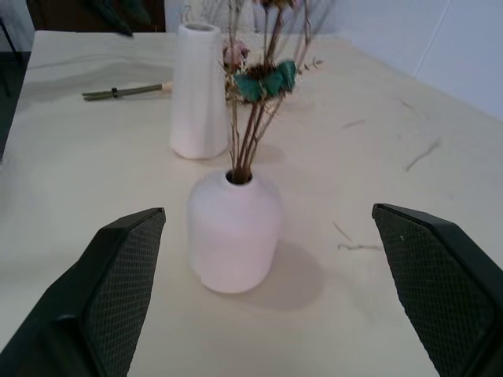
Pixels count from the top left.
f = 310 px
the tall vase @ (234, 219) grasp width = 0.070 m
camera range to the tall vase @ (234, 219) = 0.214 m
